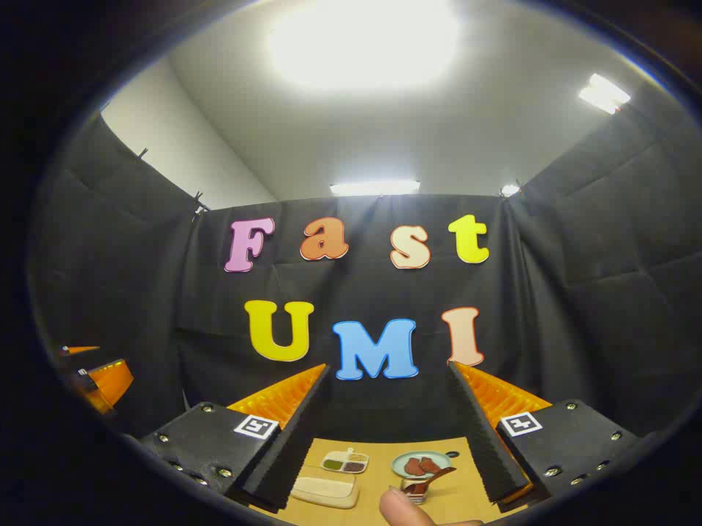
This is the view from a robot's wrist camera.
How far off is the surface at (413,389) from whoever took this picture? 83.6 cm
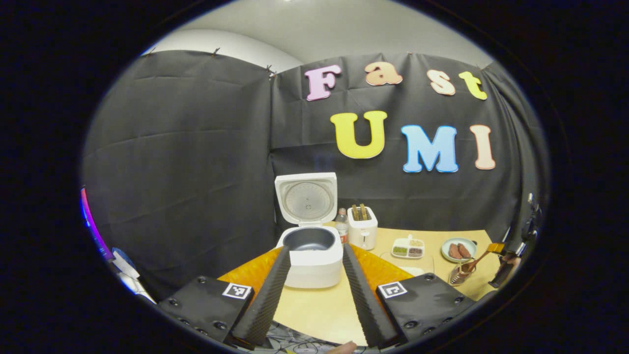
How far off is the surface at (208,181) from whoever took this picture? 80.2 cm
